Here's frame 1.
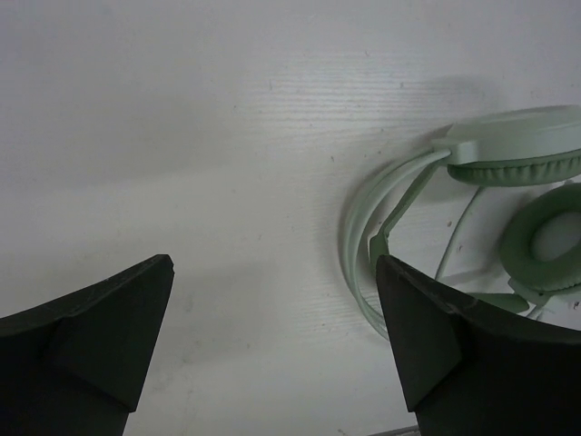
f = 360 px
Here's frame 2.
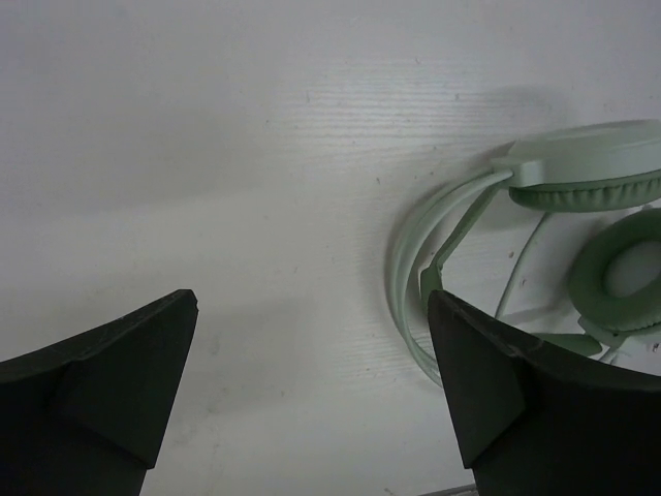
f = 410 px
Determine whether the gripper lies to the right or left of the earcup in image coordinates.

left

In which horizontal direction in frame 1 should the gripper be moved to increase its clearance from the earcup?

left

